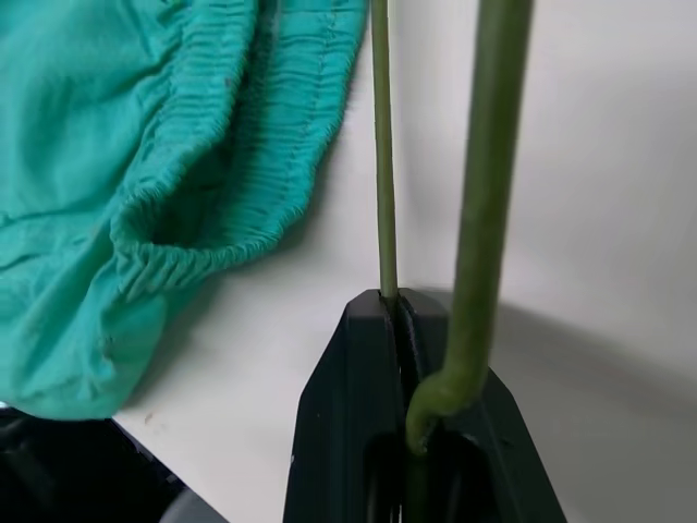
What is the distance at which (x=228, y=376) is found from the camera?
0.449ft

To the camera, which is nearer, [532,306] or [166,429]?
[532,306]

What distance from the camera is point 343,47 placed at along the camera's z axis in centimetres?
9.5

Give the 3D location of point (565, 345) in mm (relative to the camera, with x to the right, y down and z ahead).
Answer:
(44, 16, 83)

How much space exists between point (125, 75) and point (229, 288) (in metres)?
0.064

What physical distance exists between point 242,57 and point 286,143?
2.3cm

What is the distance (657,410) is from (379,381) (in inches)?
2.21

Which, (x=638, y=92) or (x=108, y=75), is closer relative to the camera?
(x=638, y=92)

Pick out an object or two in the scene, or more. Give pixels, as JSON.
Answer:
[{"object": "hanger", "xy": [384, 163]}]

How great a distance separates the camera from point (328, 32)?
96 mm

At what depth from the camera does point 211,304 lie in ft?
0.425

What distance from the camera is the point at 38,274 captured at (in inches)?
5.34

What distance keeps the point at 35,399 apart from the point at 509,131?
0.530 feet

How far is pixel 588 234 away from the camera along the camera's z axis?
0.080 metres

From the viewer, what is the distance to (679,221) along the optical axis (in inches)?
2.90

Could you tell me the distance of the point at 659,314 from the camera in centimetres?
7.7

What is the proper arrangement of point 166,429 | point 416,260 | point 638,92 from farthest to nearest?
point 166,429
point 416,260
point 638,92

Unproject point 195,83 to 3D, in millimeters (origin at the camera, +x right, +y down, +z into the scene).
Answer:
(-36, -44, 105)
